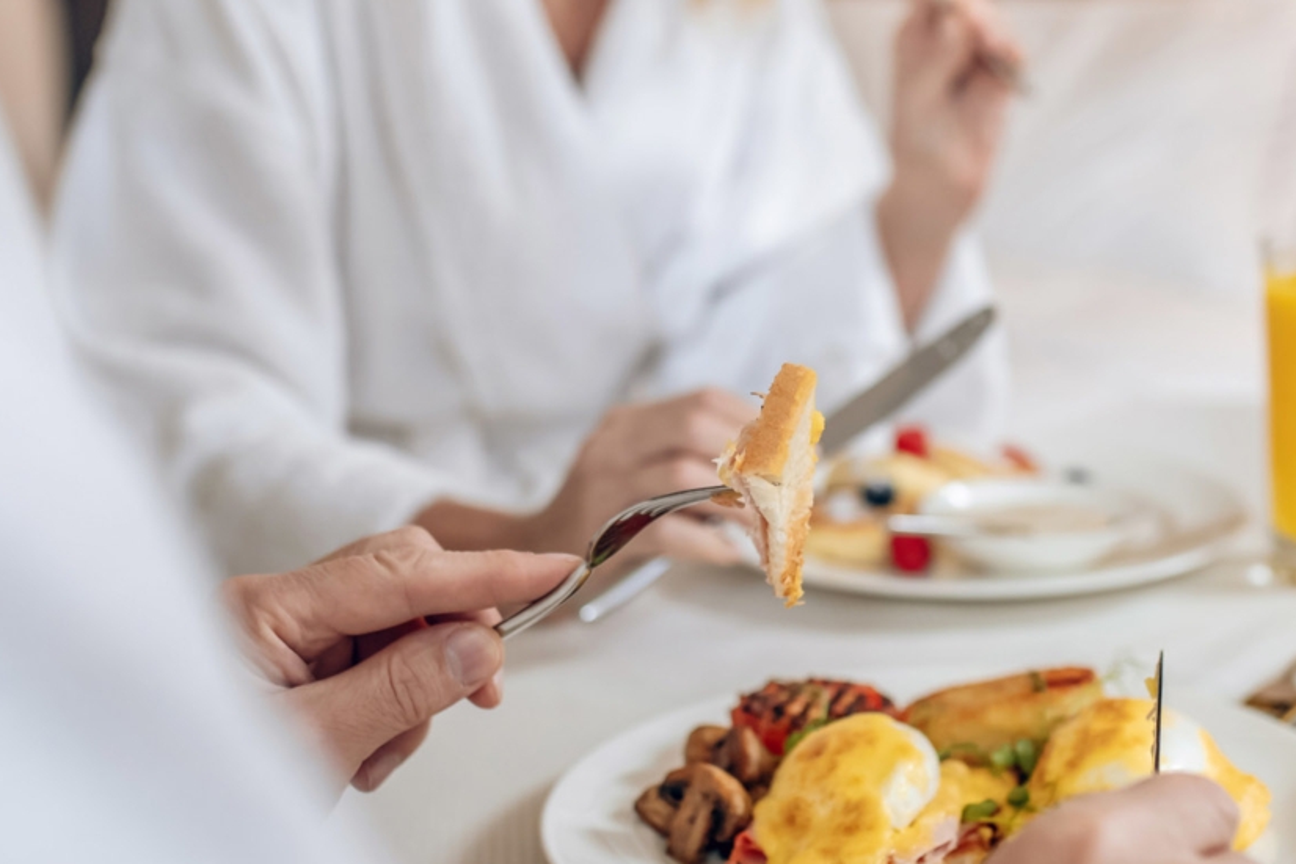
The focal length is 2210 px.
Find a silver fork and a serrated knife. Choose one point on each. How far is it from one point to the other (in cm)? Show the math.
Silver fork: at (604, 551), depth ≈ 68.7 cm
Serrated knife: at (840, 430), depth ≈ 96.8 cm
Gap in the image plane ≈ 8.3 cm
Depth gap = 96.8 − 68.7 = 28.1 cm
Distance = √(gap in the image plane² + depth gap²) = √(8.3² + 28.1²) = 29.3 cm
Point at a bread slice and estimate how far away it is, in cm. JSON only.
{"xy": [779, 477], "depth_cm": 65.5}
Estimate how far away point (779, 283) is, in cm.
150.6
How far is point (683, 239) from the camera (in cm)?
146.9
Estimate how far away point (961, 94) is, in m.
1.360
